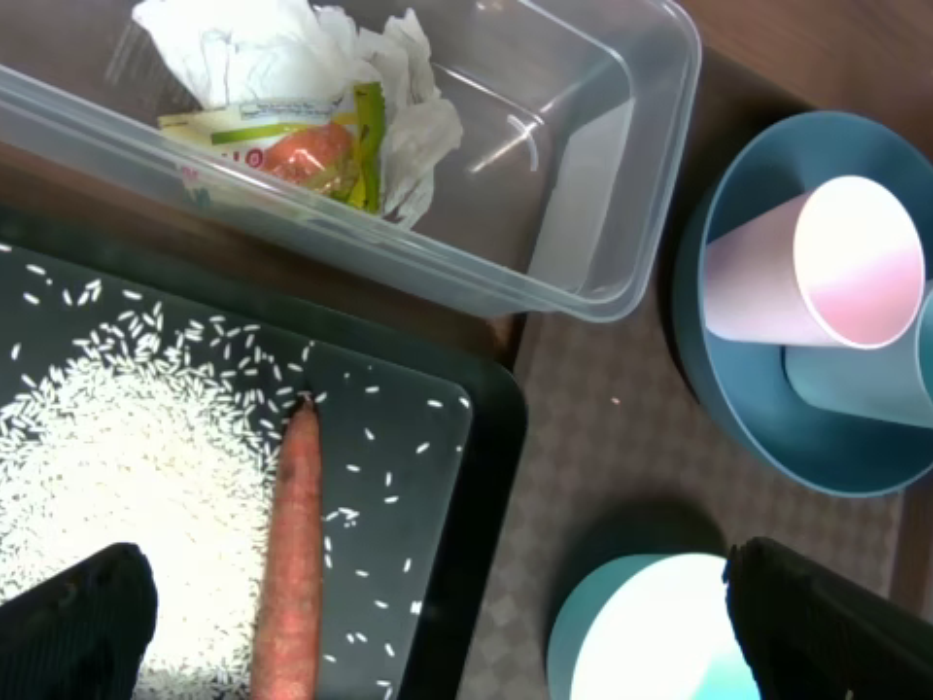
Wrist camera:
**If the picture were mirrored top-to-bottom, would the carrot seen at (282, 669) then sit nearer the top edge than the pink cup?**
yes

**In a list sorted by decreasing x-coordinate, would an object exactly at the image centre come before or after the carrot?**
before

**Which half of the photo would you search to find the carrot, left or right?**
left

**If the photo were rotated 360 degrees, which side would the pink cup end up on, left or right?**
right

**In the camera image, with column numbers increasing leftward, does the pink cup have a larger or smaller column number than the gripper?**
smaller

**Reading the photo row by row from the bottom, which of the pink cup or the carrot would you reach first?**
the carrot

